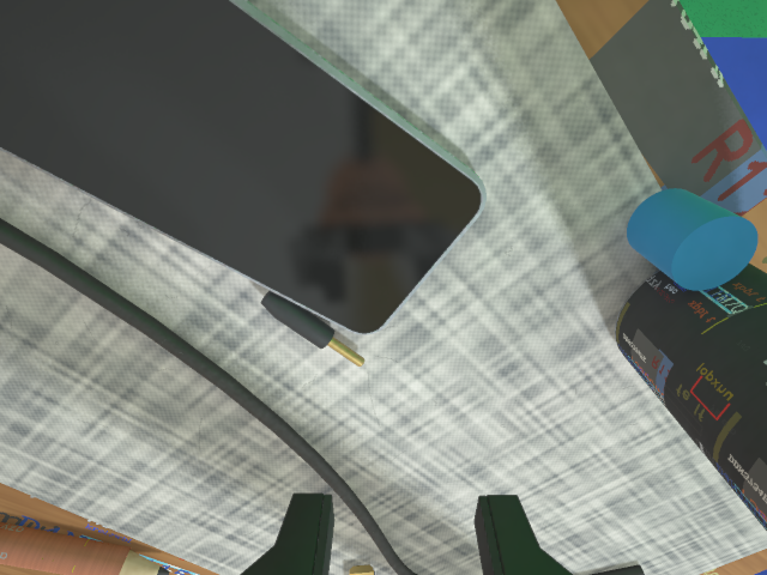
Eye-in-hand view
Query: Quick one: lateral offset from the jaws to the marker?
Result: Left: 16.4 cm.
Query: The plug at x=307, y=326 and the cylinder at x=692, y=238, which one is more close to the robot fingers?
Result: The plug.
Query: From the wrist cam's point of view, where is the phone relative to the gripper's aim, horizontally and vertically?
Result: Left: 4.8 cm / up: 8.2 cm.
Query: How far does the hand need to go straight ahead to be even with the marker?
Result: 4.4 cm.
Query: Which way to the point at x=124, y=413 from the tool tip, left or right?
Result: Left.
